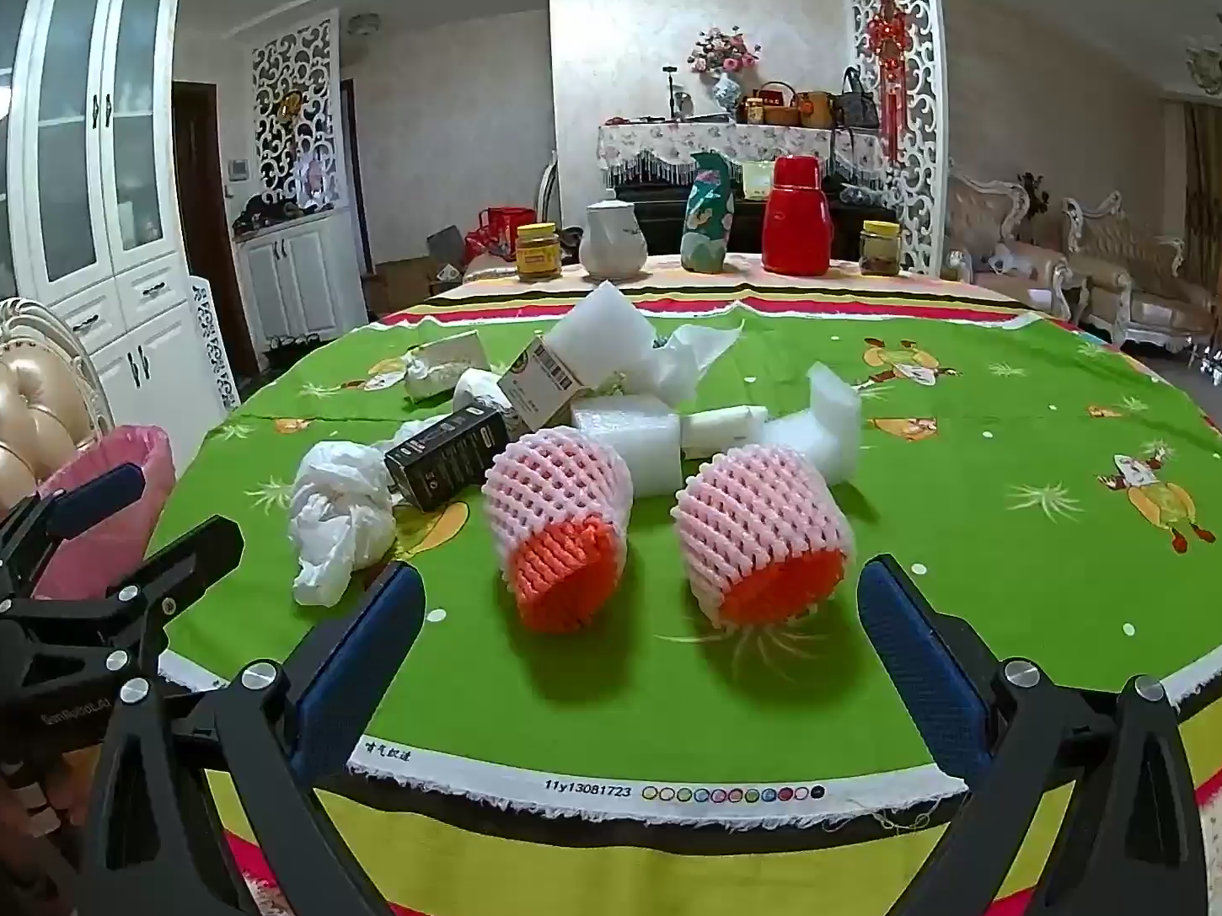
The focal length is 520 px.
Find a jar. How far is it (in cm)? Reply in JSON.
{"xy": [538, 245], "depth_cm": 94.7}
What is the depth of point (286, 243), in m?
2.662
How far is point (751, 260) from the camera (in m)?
1.055
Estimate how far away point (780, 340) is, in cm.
60.9
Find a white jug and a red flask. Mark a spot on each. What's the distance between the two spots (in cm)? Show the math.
White jug: pixel (613, 249), depth: about 89.0 cm
Red flask: pixel (796, 227), depth: about 90.6 cm
Difference in the image plane: about 34.8 cm
Depth difference = 90.6 - 89.0 = 1.6 cm
Straight-line distance = sqrt(difference in the image plane^2 + depth difference^2) = sqrt(34.8^2 + 1.6^2) = 34.8 cm
